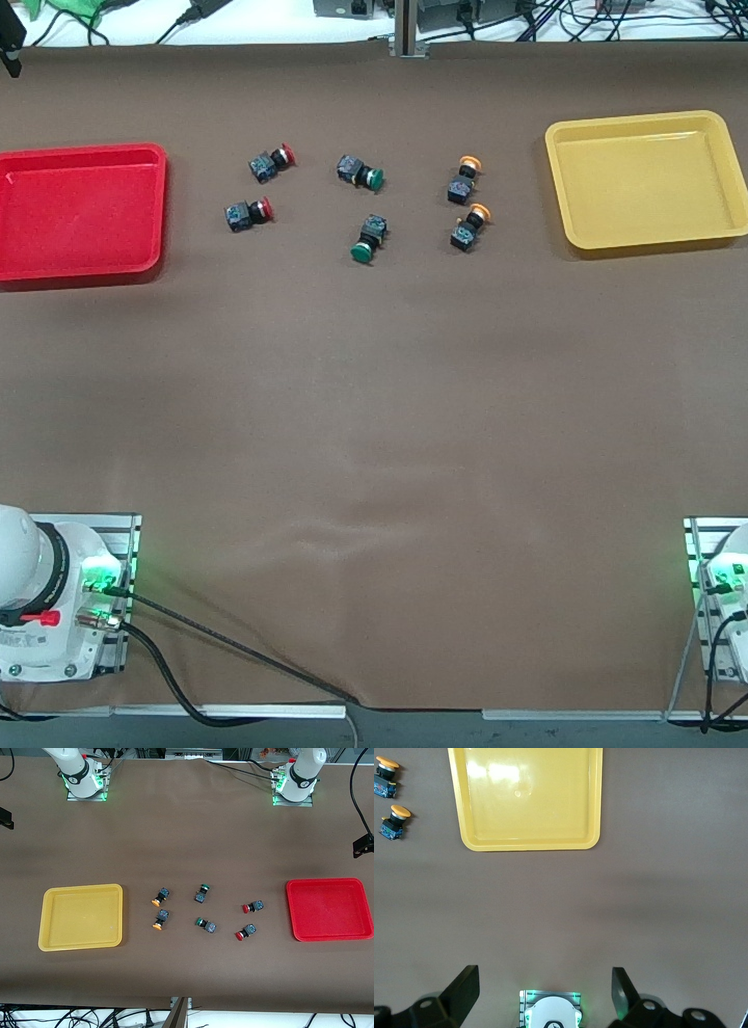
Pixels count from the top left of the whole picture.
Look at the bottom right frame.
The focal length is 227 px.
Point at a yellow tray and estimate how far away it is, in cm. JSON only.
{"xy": [529, 800], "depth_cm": 54.4}
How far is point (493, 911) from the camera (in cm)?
63.5
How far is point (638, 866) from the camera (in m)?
0.60
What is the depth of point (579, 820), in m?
0.56
